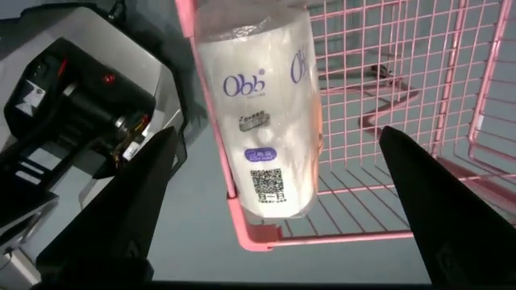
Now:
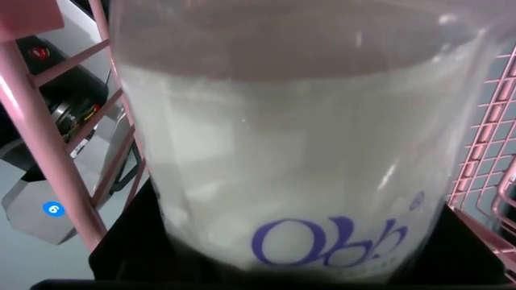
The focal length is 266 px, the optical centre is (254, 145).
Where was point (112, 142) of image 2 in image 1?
hidden
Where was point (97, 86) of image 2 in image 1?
[148, 99]
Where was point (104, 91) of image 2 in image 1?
[152, 102]
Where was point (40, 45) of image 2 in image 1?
[110, 72]
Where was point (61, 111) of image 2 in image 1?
[120, 123]
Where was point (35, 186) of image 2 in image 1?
[103, 183]
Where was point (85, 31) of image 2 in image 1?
[139, 58]
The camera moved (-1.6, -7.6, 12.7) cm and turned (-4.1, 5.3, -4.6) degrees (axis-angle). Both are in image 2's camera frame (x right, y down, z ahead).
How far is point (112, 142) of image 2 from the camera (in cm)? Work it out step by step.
Same point in image 1: hidden, so can't triangulate
Estimated depth ≈ 57.2 cm
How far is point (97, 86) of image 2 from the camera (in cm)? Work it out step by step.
Same point in image 1: (148, 99)
Lens distortion: small
Without the rotation = (148, 99) rotated by (4.1, -5.3, 4.6) degrees = (121, 67)
Shift in x = 121 - 97 = 24 px
Pixels from centre = 121 - 254 = -133 px
Depth = (focal length × move right - pixels from centre × move ahead) / shift = (266 × (-1.6) - (-133) × 12.7) / 24 = (-425.6 - (-1689.1)) / 24 = 1263.5 / 24 = 52.6 cm
